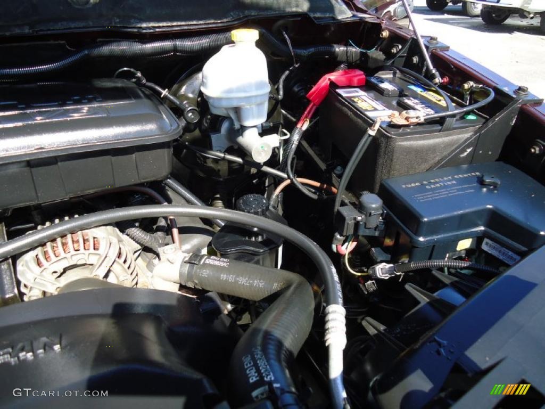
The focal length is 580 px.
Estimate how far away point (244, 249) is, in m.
0.832
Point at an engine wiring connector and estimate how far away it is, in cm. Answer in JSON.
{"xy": [383, 271], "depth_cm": 80.3}
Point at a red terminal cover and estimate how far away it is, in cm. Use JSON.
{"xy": [337, 80], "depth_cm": 100.2}
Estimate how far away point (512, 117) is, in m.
0.886
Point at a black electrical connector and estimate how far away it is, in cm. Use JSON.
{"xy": [361, 218], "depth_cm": 81.2}
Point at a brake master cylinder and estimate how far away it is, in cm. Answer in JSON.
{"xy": [241, 91], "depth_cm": 83.7}
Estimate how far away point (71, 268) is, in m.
0.759
